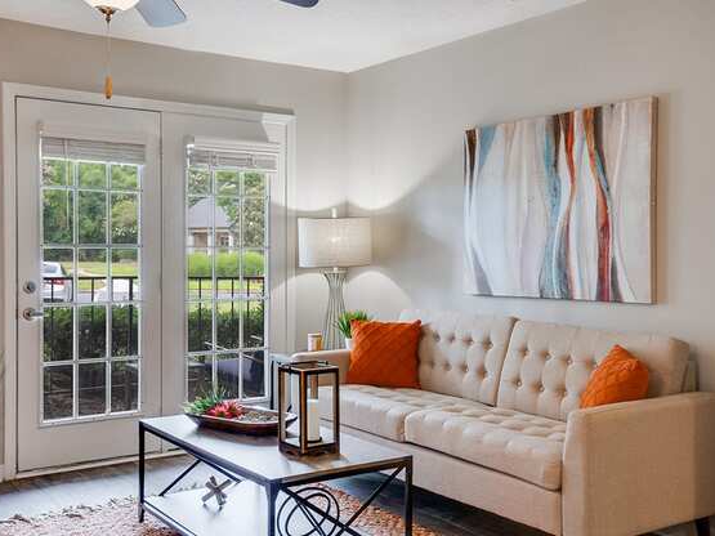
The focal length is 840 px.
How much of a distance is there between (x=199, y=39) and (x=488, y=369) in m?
2.44

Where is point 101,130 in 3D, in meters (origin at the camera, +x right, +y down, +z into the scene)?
(-1.43, -0.76, 4.67)

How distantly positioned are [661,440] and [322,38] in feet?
9.28

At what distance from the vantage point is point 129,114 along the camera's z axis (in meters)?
4.80

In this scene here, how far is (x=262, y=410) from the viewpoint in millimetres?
3606

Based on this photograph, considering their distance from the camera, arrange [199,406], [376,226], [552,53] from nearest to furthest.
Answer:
[199,406], [552,53], [376,226]

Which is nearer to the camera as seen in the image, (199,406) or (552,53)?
(199,406)

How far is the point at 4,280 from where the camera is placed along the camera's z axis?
4406 millimetres

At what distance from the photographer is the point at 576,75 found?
13.4 feet

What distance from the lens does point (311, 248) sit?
5.15 metres

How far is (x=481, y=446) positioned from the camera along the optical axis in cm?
336

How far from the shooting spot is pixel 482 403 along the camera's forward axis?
4.15 meters

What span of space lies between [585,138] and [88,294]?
277 cm

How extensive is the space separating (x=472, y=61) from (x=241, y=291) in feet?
6.46

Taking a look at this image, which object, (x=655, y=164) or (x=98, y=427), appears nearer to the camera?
(x=655, y=164)

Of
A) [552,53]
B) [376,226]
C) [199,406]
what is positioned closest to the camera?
[199,406]

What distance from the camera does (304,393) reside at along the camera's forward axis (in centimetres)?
307

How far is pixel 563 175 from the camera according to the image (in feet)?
13.4

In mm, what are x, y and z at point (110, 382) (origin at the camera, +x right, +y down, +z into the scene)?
(-1406, 648, 4771)

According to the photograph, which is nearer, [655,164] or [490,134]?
[655,164]

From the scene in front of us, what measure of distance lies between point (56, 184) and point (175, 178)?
2.29 feet

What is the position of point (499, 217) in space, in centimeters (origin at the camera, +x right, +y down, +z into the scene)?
(75, -27, 446)

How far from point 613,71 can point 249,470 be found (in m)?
2.46
